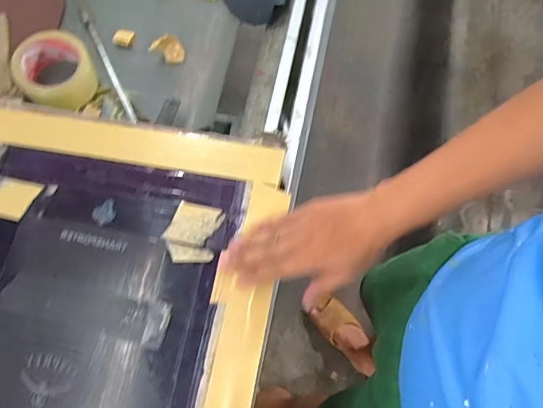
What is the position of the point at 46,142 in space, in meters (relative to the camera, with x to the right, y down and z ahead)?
(-0.285, -0.077, 0.560)

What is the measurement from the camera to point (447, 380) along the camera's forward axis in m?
0.32

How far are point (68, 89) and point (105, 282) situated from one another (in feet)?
0.92

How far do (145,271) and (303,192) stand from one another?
1.09 meters

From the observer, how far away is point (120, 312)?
1.613 ft

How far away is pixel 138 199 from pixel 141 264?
0.08 metres

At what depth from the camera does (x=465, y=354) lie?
0.30 metres

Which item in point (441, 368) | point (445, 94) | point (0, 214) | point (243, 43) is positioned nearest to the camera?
point (441, 368)

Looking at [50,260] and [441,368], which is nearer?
[441,368]

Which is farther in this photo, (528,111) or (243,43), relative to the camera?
(243,43)

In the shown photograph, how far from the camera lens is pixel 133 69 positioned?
2.138 feet

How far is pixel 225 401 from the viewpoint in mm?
461

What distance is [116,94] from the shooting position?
24.98 inches

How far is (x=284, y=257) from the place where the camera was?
48.2 centimetres

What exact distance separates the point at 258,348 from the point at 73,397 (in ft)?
0.65

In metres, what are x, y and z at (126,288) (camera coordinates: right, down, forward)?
(-0.164, 0.095, 0.499)

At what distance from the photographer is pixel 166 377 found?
1.535 feet

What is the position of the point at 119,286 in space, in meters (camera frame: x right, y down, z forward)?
(-0.171, 0.093, 0.501)

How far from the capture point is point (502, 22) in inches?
64.90

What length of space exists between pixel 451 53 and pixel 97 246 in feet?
5.15

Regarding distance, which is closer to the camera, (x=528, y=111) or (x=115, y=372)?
(x=528, y=111)

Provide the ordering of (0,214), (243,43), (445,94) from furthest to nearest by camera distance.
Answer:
1. (445,94)
2. (243,43)
3. (0,214)

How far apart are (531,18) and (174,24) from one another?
149.4 centimetres
